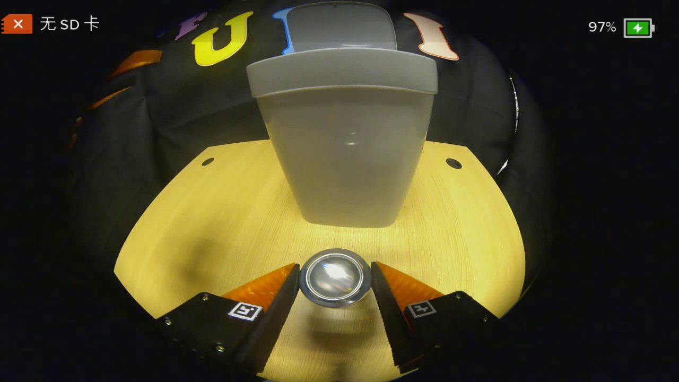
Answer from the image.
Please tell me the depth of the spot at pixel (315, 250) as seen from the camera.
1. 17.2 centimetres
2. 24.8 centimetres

2.

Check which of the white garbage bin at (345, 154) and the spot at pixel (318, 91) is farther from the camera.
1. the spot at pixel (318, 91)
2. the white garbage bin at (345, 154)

2.

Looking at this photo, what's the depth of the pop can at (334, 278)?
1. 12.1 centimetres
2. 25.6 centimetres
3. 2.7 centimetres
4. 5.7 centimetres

1.

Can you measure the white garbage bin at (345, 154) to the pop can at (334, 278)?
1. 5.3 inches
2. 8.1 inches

1.

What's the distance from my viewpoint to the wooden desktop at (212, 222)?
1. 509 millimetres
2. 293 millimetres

2.

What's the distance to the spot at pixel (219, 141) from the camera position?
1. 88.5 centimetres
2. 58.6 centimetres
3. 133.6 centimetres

2.

